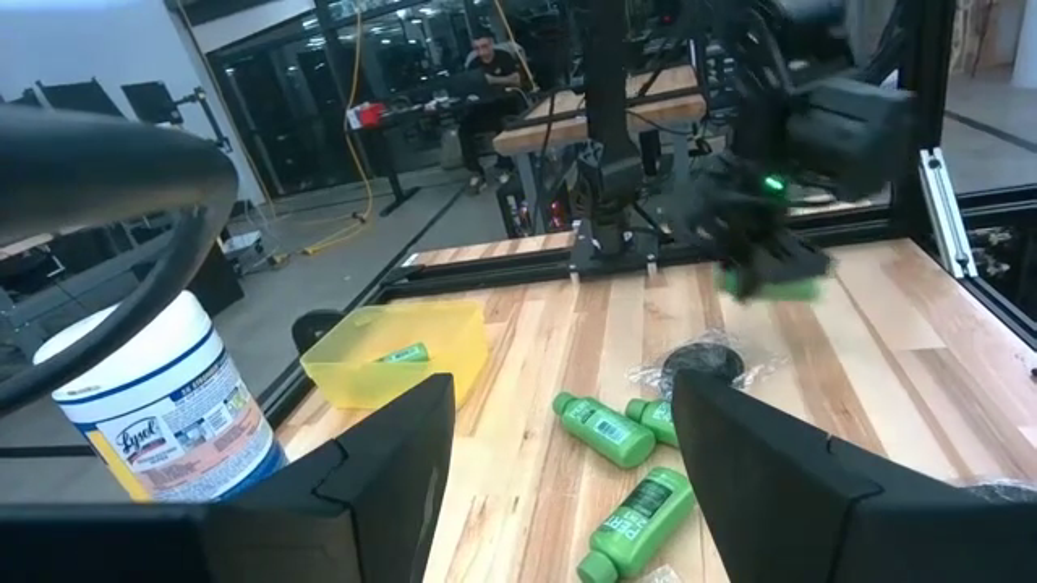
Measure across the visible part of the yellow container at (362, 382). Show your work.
True size ≈ 20.6 cm
Opposite edges: (302, 357), (486, 353)
Size in pixels = √((486 - 302)² + (357 - 353)²) = 184 px
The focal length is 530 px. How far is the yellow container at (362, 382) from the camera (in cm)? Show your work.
Depth = focal length × true size / size in pixels = 530 × 20.6 / 184 = 59.3 cm
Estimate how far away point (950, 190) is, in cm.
57.6
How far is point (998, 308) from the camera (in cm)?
48.9
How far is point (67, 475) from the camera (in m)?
2.153
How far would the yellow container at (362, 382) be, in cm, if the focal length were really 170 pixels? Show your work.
Depth = focal length × true size / size in pixels = 170 × 20.6 / 184 = 19.0 cm
